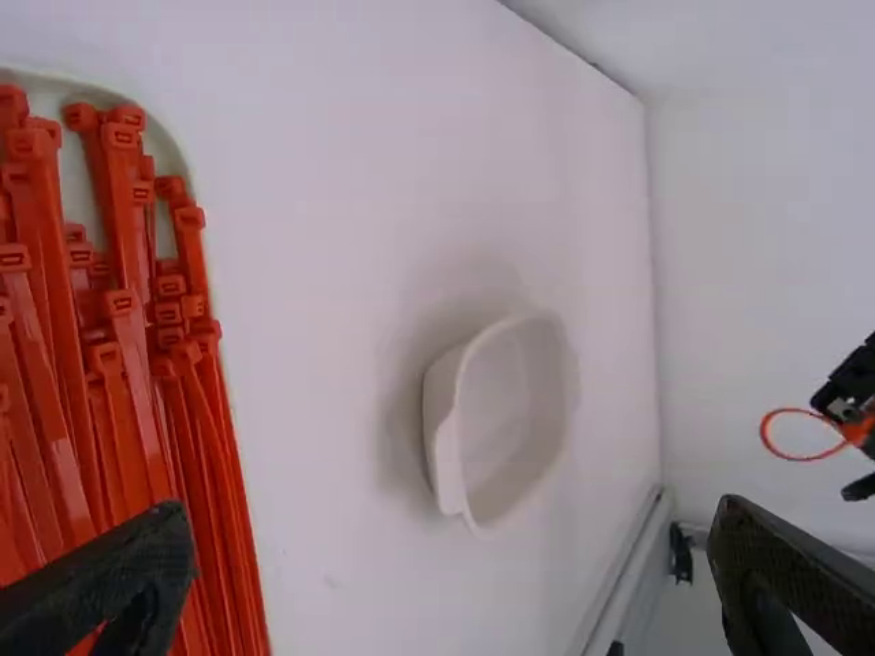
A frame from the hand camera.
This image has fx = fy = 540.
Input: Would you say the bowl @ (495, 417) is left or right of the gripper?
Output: Right
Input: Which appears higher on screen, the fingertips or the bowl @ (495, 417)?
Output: The bowl @ (495, 417)
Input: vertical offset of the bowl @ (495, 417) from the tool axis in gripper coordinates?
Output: Down by 18.6cm
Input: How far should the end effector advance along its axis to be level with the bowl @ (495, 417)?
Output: Roughly 29.8cm
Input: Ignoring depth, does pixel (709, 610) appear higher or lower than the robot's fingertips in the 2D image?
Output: Lower
